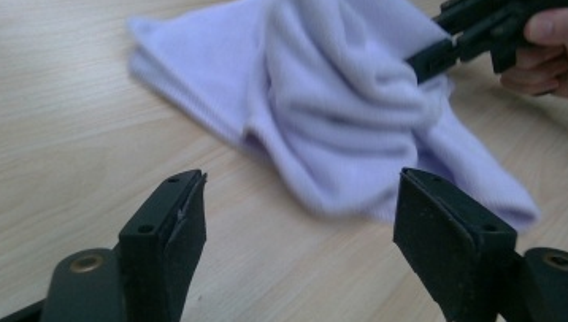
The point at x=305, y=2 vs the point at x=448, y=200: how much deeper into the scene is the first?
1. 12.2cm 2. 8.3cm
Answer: 1
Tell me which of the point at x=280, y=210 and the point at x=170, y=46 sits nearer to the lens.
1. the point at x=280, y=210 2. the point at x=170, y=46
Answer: 1
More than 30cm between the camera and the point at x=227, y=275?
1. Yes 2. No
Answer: 2
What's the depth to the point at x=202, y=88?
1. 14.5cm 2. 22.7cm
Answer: 2
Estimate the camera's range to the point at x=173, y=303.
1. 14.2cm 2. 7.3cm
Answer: 2
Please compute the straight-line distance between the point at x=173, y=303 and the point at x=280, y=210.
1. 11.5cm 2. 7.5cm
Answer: 1
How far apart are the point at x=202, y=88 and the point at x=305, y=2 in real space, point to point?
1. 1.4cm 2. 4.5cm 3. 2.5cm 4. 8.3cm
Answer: 4
